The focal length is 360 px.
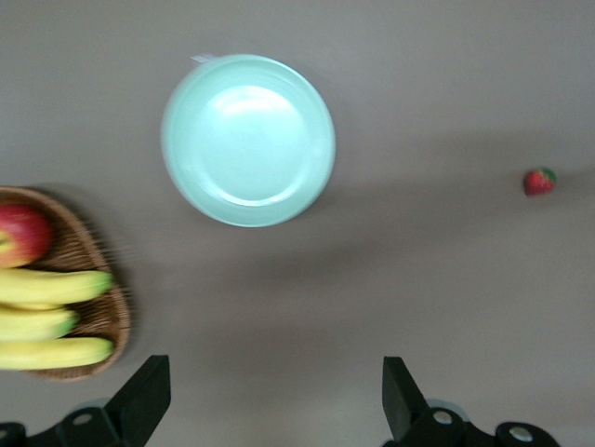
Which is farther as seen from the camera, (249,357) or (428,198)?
(249,357)

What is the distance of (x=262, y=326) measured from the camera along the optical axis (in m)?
0.515

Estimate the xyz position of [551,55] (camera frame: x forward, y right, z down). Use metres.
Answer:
(0.419, 0.295, -0.202)

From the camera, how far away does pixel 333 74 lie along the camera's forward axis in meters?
0.425

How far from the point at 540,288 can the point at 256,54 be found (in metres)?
0.487

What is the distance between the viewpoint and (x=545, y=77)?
1.395 ft

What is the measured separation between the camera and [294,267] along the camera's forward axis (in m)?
0.491

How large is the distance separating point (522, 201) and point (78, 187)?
0.576m

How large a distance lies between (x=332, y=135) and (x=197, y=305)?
29.6cm

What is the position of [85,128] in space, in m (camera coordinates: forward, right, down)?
(0.444, -0.266, -0.123)

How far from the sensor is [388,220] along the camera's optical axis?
472 mm

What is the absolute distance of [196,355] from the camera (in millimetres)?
528

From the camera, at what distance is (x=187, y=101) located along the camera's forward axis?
419 millimetres

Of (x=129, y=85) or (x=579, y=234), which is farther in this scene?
(x=579, y=234)

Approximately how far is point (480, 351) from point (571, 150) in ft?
0.977

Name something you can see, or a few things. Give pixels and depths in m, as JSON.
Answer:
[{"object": "plate", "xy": [249, 139], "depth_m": 0.440}, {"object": "strawberry", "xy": [540, 180], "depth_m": 0.443}]

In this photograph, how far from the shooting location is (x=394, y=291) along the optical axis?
1.635 feet

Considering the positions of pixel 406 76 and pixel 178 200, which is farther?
pixel 178 200
